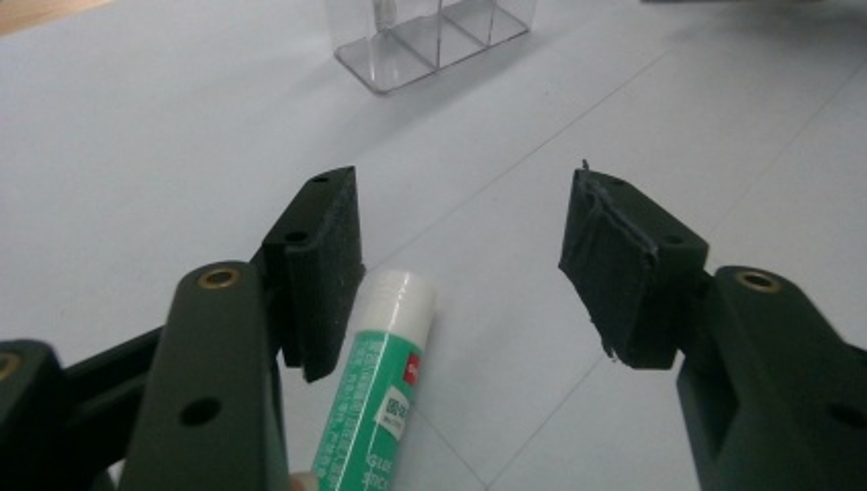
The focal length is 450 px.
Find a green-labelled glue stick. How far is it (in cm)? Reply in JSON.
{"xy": [352, 465], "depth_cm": 13.0}
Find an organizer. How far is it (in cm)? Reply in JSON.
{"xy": [399, 37], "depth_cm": 23.9}
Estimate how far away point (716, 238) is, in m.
0.208
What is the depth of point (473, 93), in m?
0.264
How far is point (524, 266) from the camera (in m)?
0.197
